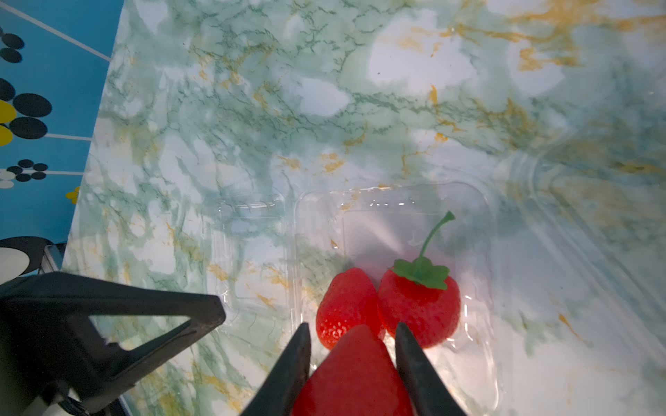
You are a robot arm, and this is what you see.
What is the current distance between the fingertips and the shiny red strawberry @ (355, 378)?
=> 1.0 inches
